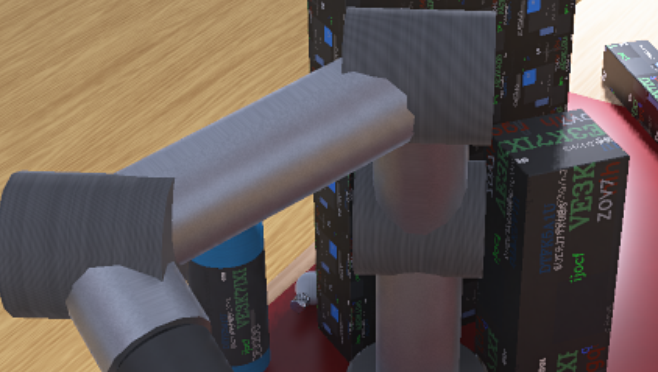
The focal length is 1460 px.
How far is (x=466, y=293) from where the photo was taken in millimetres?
1095

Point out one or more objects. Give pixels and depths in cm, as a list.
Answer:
- bulb [304, 291]: 112.0 cm

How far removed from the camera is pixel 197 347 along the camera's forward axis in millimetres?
711

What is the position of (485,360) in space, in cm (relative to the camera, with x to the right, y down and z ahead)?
(11.5, 12.8, 106.1)

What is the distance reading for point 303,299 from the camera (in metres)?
1.12

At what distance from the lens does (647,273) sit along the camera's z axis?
1164 mm

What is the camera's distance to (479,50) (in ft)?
2.58

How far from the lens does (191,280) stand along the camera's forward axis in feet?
3.37

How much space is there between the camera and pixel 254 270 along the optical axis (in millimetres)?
1019

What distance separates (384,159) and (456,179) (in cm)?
4.8

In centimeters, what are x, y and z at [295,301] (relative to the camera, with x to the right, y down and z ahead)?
(-2.5, 8.8, 111.2)

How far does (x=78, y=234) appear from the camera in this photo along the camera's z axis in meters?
0.73
